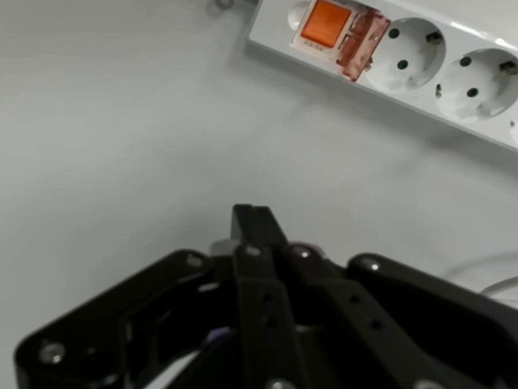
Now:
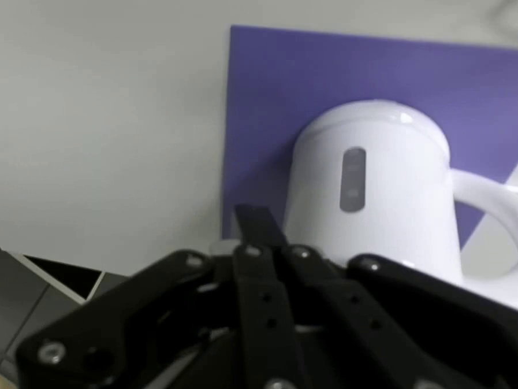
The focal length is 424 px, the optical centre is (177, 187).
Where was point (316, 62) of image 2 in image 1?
hidden
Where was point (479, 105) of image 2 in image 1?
hidden
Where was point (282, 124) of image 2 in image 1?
hidden
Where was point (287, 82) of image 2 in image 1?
hidden
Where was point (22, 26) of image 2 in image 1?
[9, 245]
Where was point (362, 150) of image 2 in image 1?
out of view
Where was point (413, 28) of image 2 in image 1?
hidden
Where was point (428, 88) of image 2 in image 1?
hidden
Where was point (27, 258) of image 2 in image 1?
out of view
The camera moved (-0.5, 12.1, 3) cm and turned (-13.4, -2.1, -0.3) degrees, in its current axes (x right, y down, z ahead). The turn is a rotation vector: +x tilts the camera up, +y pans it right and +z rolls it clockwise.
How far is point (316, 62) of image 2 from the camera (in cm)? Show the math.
Match in image 1: hidden, so can't triangulate
Estimated depth: about 36.6 cm
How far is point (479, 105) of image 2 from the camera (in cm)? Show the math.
Match in image 1: hidden, so can't triangulate
Estimated depth: about 34.7 cm
